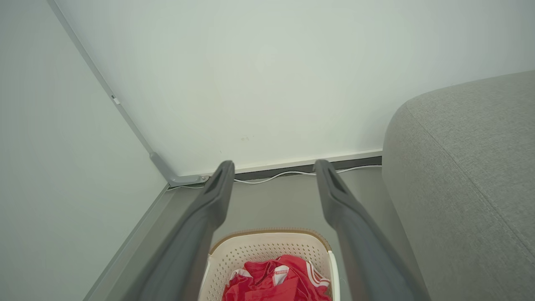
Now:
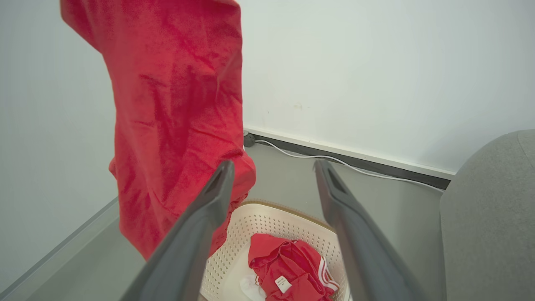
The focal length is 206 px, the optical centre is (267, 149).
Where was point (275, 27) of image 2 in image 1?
[200, 80]
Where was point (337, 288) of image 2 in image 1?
[328, 283]
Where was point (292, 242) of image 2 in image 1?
[276, 260]
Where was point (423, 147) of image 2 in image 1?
[354, 136]
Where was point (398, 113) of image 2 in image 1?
[324, 116]
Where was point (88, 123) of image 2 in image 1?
[40, 222]
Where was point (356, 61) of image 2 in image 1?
[275, 88]
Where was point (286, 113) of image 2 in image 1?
[236, 147]
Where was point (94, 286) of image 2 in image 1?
out of view
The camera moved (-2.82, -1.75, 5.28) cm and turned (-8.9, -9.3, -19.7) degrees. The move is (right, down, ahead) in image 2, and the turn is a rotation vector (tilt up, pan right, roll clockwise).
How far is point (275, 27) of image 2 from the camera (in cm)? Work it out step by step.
Same point in image 1: (200, 80)
Lens distortion: small
Without the rotation = (200, 80) rotated by (8.9, 9.3, 19.7) degrees = (265, 31)
Parallax in x = 265 - 275 = -10 px
Pixels from centre = 265 - 267 = -2 px
Depth = (focal length * move right - pixels from centre * move ahead) / parallax = (206 * (-2.82) - (-2) * 5.28) / (-10) = (-580.92 - (-10.56)) / (-10) = -570.36 / (-10) = 57.0 cm
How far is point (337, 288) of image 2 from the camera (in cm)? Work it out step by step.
Same point in image 1: (328, 283)
Lens distortion: small
Without the rotation = (328, 283) rotated by (8.9, 9.3, 19.7) degrees = (316, 263)
Parallax in y = 263 - 288 = -25 px
Pixels from centre = 263 - 149 = 114 px
Depth = (focal length * move down - pixels from centre * move ahead) / parallax = (206 * (-1.75) - 114 * 5.28) / (-25) = (-360.5 - 601.92) / (-25) = -962.42 / (-25) = 38.5 cm
